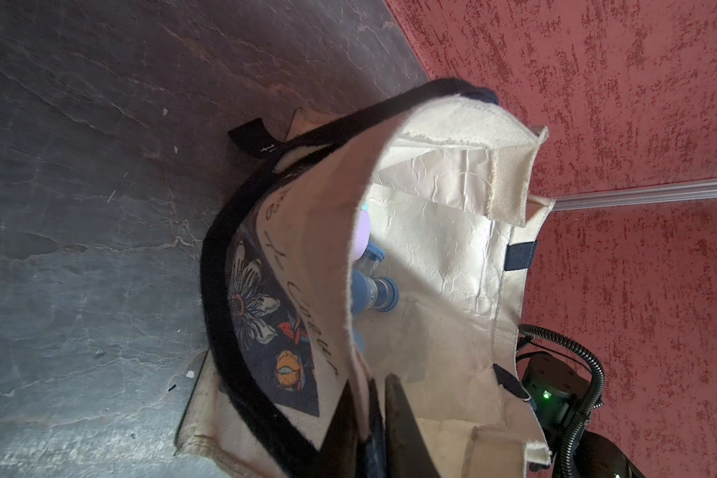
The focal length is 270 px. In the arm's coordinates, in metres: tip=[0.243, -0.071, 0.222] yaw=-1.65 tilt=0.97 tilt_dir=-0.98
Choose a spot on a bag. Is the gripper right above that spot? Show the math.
Bag: pixel (428, 176)
Going straight down, the gripper lands at: (190, 310)
Error right in the picture ≈ 0.120 m
Error up in the picture ≈ 0.106 m
Picture right, in the arm's axes = (cos(yaw), sin(yaw)) = (cos(-1.65), sin(-1.65)) = (-0.079, -0.997)
Picture up, in the arm's axes = (-sin(yaw), cos(yaw)) = (0.997, -0.079)
Move = error right × picture right + error up × picture up = 0.120 × (-0.079, -0.997) + 0.106 × (0.997, -0.079) = (0.096, -0.128) m
New position = tip + move = (0.243, -0.071) + (0.096, -0.128) = (0.339, -0.199) m
Distance to move = √(0.096² + (-0.128)²) = 0.160 m
Lined up (within 0.02 m)? 0.160 ≥ 0.02, so no
